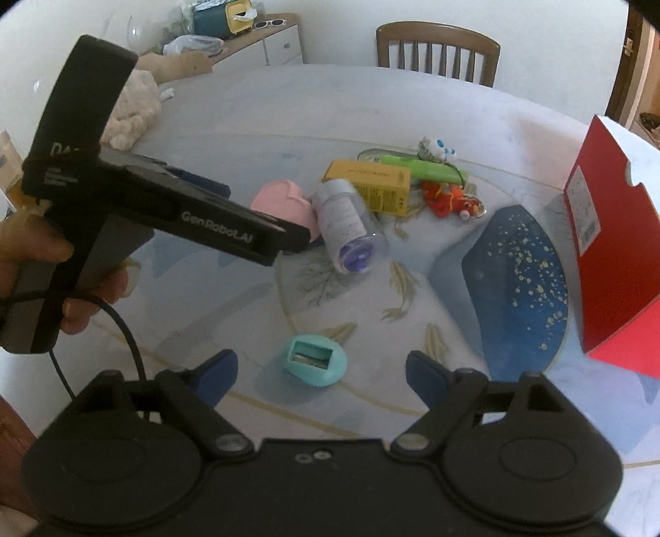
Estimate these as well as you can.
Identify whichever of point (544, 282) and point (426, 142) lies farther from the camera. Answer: point (426, 142)
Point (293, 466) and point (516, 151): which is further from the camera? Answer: point (516, 151)
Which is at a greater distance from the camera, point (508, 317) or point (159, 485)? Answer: point (508, 317)
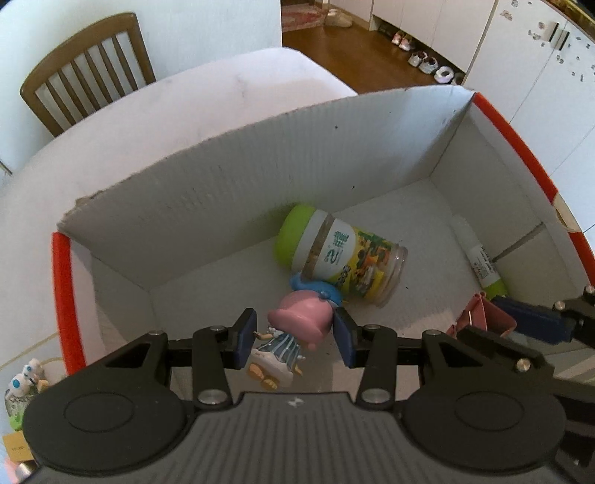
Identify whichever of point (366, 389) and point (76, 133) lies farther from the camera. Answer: point (76, 133)
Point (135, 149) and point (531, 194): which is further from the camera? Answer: point (135, 149)
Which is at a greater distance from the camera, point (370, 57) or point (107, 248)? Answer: point (370, 57)
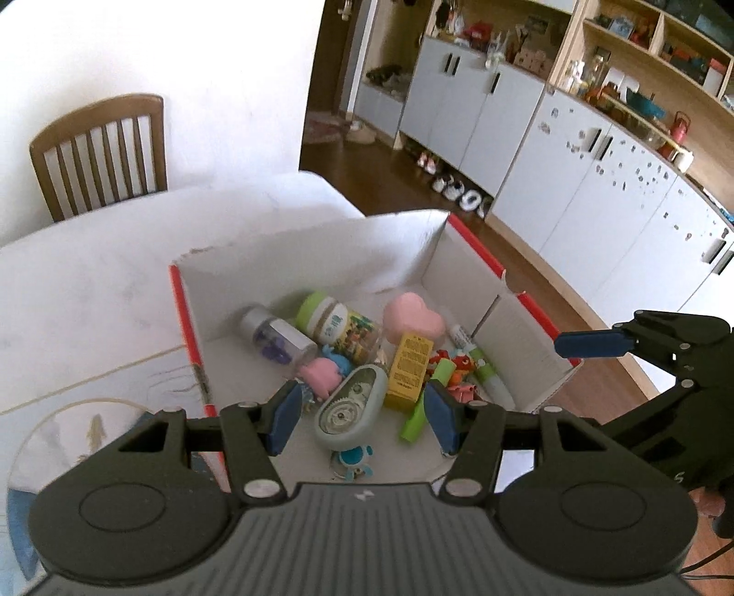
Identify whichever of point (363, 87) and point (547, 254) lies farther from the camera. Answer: point (363, 87)
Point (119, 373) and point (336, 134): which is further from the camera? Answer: point (336, 134)
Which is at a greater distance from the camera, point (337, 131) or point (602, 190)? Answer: point (337, 131)
